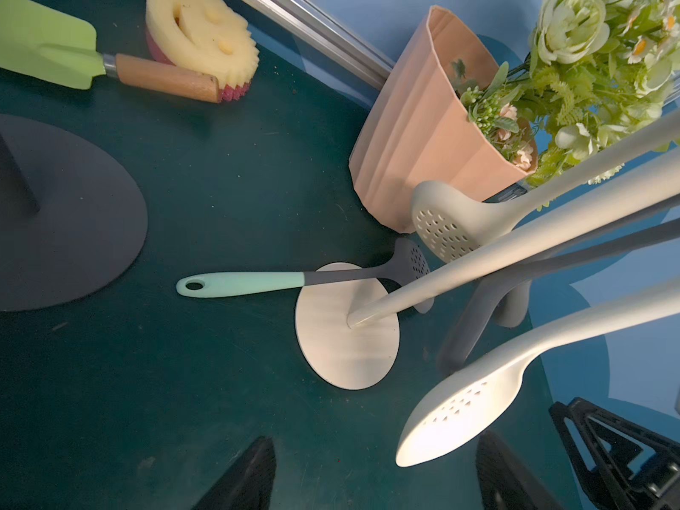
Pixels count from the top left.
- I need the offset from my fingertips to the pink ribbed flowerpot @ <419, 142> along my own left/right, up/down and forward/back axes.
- 45 mm right / 71 mm up / 257 mm forward
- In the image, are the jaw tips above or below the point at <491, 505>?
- above
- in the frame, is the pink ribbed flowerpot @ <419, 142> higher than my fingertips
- yes
